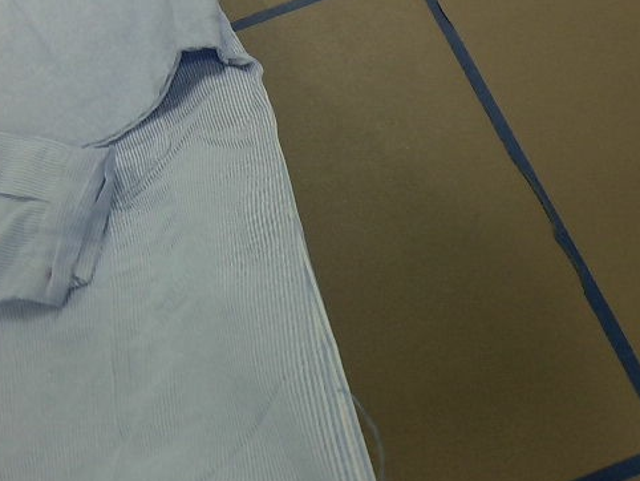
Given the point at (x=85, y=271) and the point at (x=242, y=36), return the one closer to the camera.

The point at (x=85, y=271).

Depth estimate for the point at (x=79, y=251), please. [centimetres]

Approx. 40.6cm.

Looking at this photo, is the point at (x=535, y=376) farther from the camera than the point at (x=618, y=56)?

No.

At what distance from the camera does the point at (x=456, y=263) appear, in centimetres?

Approx. 40.9cm.

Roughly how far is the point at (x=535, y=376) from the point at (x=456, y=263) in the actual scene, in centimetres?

Approx. 8.7cm.

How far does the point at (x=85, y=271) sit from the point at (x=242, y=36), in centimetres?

Approx. 22.1cm.

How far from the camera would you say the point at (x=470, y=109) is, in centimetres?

Approx. 44.8cm.

